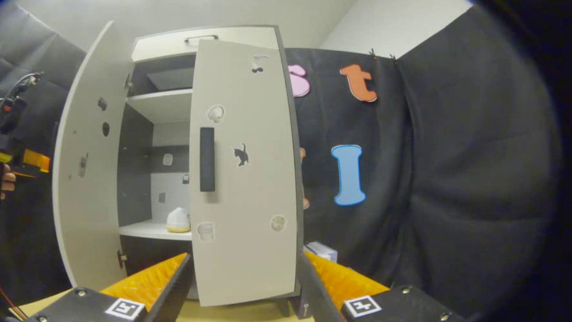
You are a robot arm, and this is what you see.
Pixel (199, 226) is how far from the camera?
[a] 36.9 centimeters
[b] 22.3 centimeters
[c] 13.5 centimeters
[a] 36.9 centimeters

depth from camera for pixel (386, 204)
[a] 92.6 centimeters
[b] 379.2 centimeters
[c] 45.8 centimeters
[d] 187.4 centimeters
[a] 92.6 centimeters

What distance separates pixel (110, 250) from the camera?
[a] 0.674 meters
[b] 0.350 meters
[b] 0.350 meters

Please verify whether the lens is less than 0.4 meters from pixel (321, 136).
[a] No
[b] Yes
[a] No

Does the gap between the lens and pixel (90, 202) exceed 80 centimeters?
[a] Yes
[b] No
[b] No

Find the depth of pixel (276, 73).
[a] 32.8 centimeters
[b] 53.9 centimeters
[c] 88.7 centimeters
[b] 53.9 centimeters

